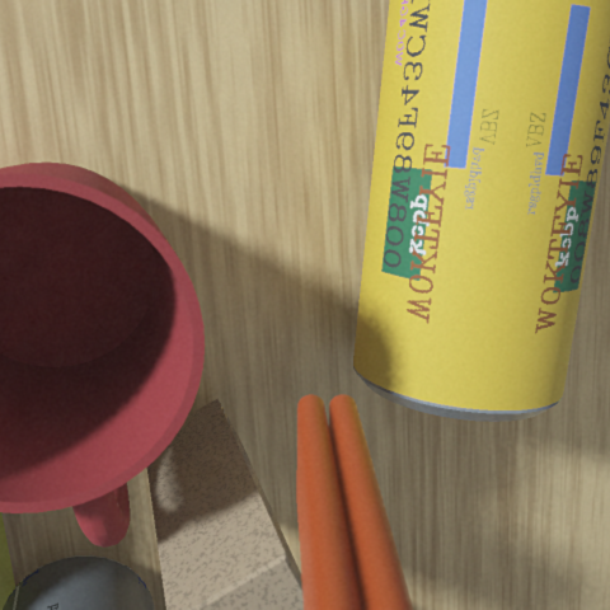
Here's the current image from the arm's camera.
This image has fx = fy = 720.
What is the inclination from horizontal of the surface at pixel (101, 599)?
90°
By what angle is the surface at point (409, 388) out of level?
49°
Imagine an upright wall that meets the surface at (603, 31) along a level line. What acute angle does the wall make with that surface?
70°
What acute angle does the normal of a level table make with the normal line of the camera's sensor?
21°
